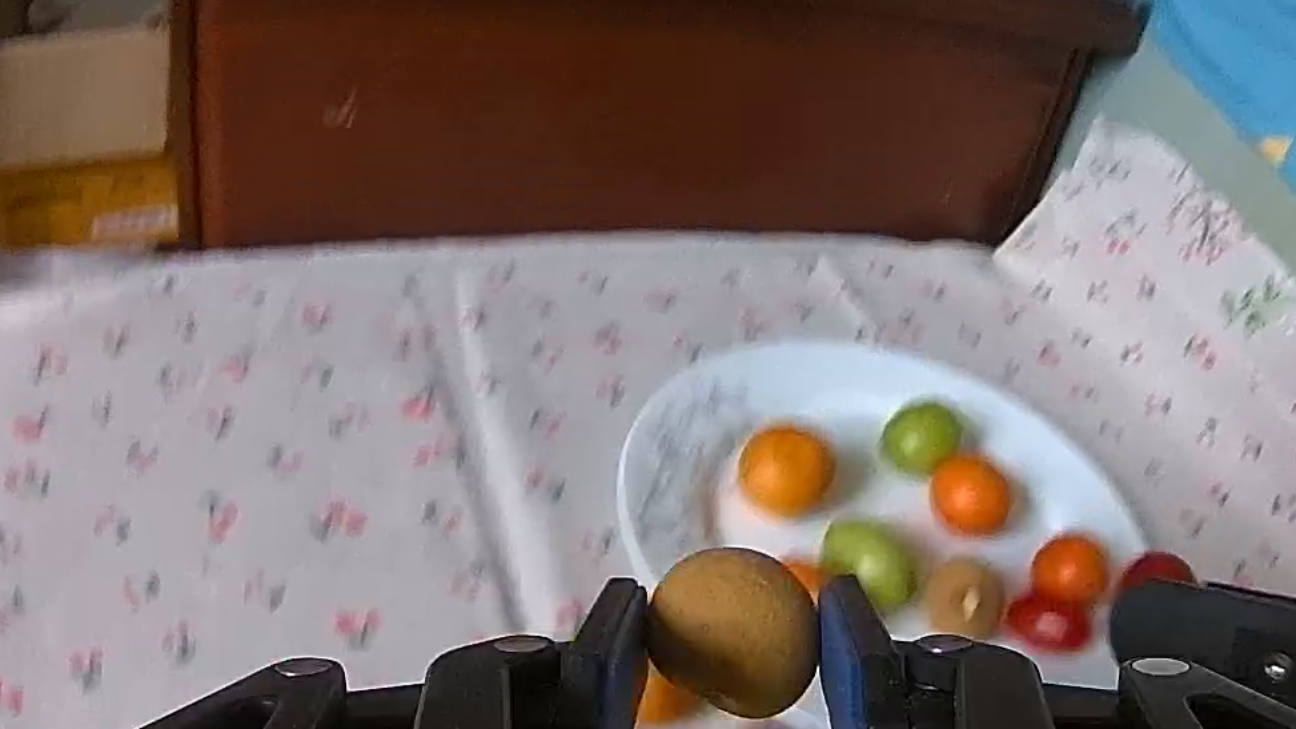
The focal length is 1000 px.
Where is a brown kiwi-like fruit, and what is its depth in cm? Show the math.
Position in the image: (735, 628)
Edges: (698, 695), (778, 560)
Span in pixels = sqrt((778 - 698)**2 + (695 - 560)**2) = 157 px
Real span ~ 2.4 cm
Distance from the camera = focal length * real span / span in pixels = 1000 * 2.4 / 157 = 15.3 cm
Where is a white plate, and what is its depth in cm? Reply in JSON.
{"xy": [683, 501], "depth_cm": 34.3}
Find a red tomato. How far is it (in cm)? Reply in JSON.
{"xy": [1046, 621], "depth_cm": 32.0}
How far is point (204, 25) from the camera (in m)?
0.34
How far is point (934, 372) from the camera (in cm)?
43.4
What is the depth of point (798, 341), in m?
0.43
